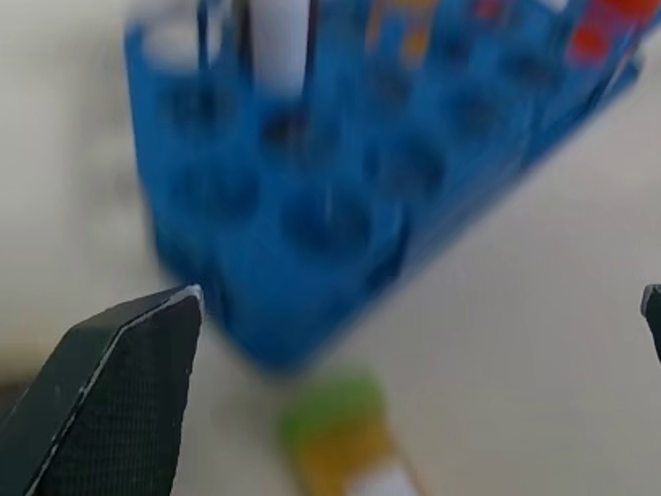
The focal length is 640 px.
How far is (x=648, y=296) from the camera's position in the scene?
0.336 feet

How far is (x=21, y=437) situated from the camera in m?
0.062

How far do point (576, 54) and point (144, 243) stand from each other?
0.597ft

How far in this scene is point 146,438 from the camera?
81 millimetres

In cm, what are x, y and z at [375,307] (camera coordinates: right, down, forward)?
(1.7, 2.2, 23.8)

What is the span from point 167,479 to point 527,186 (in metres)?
0.238

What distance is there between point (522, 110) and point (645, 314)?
0.479 ft

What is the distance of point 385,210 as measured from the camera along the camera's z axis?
19.7cm

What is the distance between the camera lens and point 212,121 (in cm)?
20.6

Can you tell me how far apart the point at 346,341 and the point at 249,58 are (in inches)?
4.03

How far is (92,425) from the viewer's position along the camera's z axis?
6.7 cm

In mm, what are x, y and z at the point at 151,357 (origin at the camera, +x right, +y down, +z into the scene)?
(-23, 14, 84)

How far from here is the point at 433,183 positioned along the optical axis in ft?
0.674

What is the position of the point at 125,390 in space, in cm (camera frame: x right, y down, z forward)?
(-2.4, 1.6, 7.5)

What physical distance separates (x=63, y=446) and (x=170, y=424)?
0.097 ft

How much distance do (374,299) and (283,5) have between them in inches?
3.93

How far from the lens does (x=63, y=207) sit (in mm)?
231

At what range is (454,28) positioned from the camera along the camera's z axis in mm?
249
